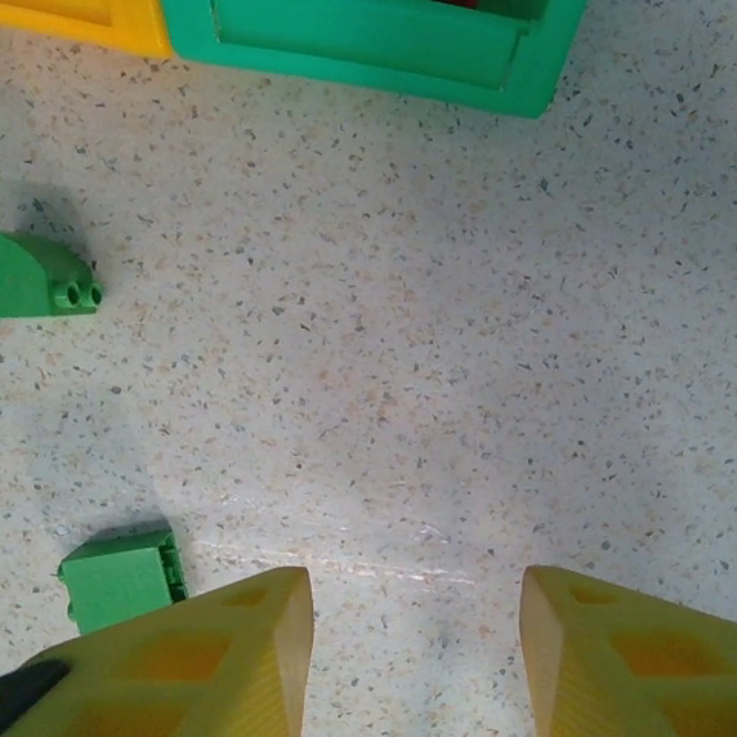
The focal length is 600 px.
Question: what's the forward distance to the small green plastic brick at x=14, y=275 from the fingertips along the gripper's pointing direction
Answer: Looking down the gripper's axis, the fingertips are behind the small green plastic brick at x=14, y=275 by 12.1cm.

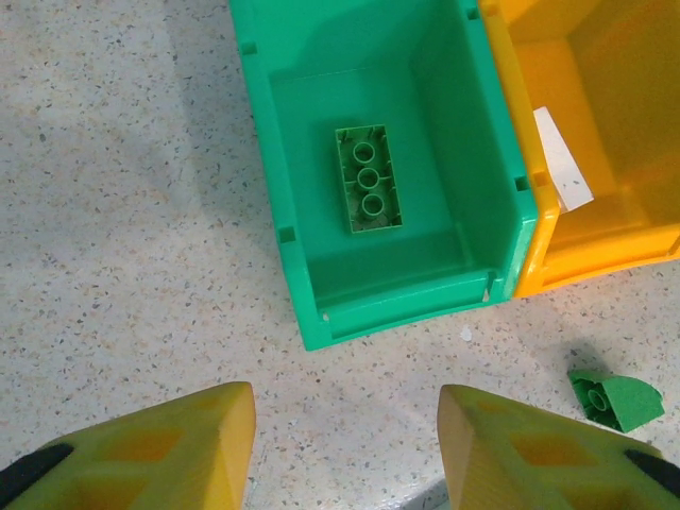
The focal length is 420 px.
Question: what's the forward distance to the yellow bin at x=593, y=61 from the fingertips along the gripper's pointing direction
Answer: Looking down the gripper's axis, the fingertips are behind the yellow bin at x=593, y=61 by 24.3cm.

